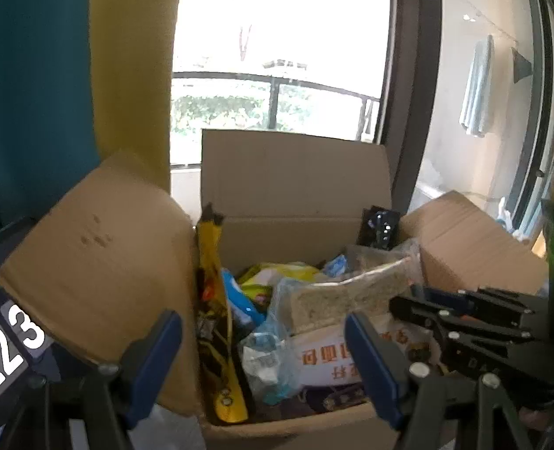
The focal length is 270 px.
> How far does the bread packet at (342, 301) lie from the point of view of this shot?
226 mm.
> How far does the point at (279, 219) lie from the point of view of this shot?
333 mm.
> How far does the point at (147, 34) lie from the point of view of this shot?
163 mm.
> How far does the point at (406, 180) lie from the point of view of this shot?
416 mm.
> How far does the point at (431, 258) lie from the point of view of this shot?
300 mm.
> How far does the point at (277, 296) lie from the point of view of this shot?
245 mm.
